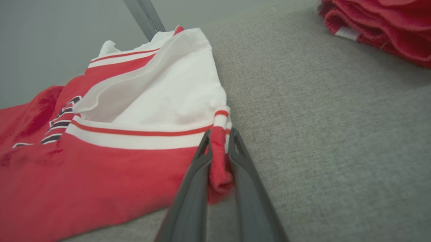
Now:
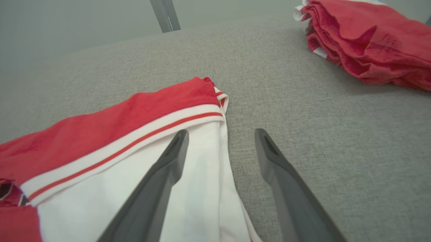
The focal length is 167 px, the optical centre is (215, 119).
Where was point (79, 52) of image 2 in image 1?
[59, 83]
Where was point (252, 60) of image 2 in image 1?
[254, 59]
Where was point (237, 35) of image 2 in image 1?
[230, 31]
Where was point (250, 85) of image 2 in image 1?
[259, 95]
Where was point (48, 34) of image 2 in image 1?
[37, 68]
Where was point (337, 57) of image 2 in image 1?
[380, 35]
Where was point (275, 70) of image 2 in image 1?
[290, 67]
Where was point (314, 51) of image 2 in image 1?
[337, 34]
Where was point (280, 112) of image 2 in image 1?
[314, 131]
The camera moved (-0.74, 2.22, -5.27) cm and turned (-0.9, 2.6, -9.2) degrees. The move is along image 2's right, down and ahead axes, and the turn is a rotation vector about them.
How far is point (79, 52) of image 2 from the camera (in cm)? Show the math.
In image 1: (59, 83)
Lens distortion: too large to triangulate
Depth by eye ~ 35.3 cm
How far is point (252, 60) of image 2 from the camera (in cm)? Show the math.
In image 1: (254, 59)
Lens distortion: small
With the camera's turn undone = (254, 59) rotated by (0.9, -2.6, 9.2) degrees = (256, 63)
Shift in x = 256 - 252 = 4 px, too small to triangulate
Depth by eye ~ 21.6 cm
